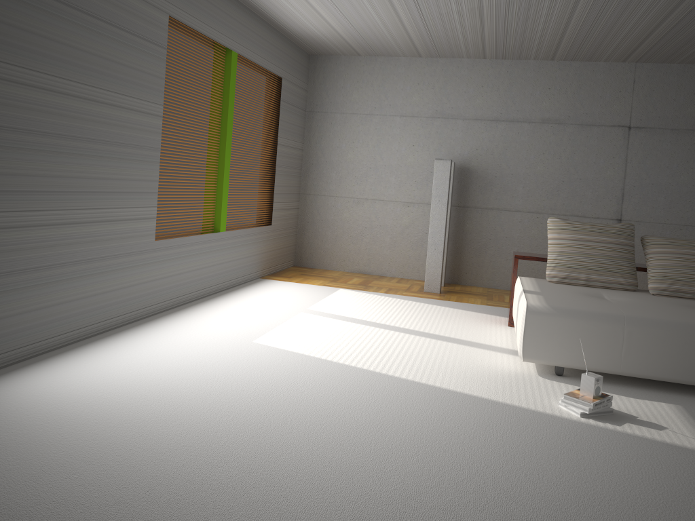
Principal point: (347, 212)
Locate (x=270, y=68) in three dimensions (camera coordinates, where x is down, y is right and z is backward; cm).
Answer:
(-177, -95, -740)

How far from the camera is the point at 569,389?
4.10 m

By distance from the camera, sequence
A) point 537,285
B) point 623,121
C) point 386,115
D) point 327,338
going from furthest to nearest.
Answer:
point 386,115
point 623,121
point 537,285
point 327,338

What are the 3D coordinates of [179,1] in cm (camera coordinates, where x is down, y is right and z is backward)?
(-184, -147, -524)

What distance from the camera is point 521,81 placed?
8.14 meters

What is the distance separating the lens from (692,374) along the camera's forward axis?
13.5 ft

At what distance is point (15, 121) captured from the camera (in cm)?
359

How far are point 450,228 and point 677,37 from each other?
356cm

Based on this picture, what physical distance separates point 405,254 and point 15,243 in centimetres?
570

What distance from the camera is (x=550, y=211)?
8.10m

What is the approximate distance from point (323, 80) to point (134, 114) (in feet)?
14.5

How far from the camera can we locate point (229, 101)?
6.36 m

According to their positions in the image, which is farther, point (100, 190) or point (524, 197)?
point (524, 197)

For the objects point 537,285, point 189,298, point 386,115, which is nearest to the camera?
point 537,285

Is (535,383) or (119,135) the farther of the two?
(119,135)

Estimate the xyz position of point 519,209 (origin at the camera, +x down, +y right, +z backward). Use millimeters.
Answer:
(-44, 2349, -8193)

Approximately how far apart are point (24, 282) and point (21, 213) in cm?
44

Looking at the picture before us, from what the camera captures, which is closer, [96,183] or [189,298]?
[96,183]

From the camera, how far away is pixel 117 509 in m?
2.25

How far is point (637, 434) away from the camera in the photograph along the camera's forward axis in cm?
339

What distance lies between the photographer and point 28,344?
12.6 ft

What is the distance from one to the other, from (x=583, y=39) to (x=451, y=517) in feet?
19.6

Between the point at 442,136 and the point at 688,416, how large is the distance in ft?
17.3
